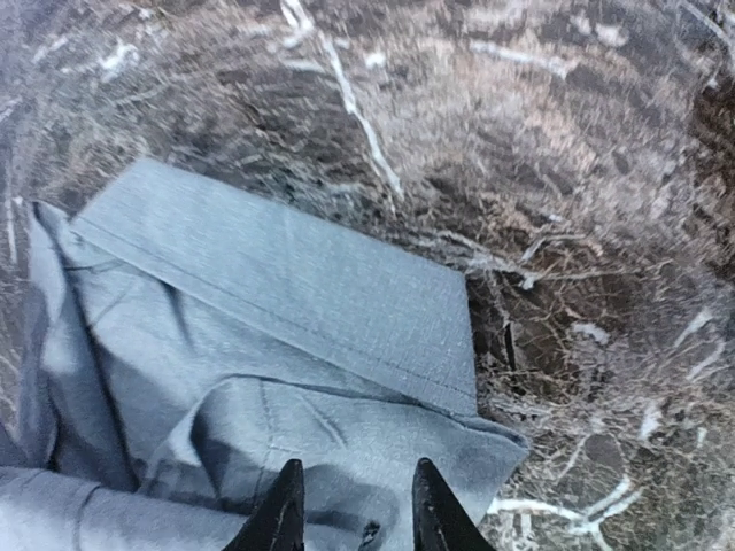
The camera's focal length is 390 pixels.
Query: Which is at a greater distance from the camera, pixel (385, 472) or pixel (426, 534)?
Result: Pixel (385, 472)
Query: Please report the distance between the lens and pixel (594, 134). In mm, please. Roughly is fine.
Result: 128 mm
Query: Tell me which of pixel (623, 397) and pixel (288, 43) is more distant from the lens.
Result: Pixel (288, 43)
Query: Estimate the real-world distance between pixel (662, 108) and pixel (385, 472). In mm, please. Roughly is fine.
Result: 184 mm
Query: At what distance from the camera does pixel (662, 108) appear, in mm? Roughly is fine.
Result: 122 mm
